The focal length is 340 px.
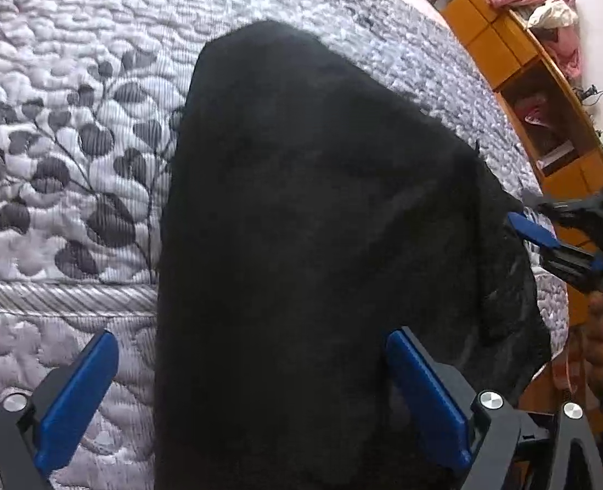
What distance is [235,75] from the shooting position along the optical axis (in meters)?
0.15

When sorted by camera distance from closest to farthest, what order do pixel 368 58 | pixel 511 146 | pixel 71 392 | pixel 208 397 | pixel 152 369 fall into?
1. pixel 71 392
2. pixel 208 397
3. pixel 152 369
4. pixel 368 58
5. pixel 511 146

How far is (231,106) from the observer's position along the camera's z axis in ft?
0.47

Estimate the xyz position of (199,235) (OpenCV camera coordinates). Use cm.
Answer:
(-4.0, -0.4, 12.7)

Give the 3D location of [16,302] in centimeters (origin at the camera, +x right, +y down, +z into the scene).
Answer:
(-14.3, 3.1, 12.3)

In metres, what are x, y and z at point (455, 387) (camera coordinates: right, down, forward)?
(0.047, 0.042, 0.087)

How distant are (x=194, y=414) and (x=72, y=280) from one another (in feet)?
0.32

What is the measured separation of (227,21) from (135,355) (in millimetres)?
283

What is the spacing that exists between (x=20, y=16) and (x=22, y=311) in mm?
230

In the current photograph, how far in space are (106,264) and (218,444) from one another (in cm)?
10.9

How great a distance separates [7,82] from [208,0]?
204 millimetres

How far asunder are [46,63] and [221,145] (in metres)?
0.16

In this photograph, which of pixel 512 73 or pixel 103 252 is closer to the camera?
pixel 103 252

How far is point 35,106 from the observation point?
0.14m

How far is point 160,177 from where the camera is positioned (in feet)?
0.58

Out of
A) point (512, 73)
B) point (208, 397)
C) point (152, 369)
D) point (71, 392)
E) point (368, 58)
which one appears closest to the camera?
point (71, 392)

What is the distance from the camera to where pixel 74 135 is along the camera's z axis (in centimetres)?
15.5

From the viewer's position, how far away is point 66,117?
0.15 m

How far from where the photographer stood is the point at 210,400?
0.11m

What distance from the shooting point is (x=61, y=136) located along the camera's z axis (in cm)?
15.1

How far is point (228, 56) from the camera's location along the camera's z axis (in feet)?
0.49

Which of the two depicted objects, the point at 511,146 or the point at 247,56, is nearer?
the point at 247,56

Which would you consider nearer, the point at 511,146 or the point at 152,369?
the point at 152,369
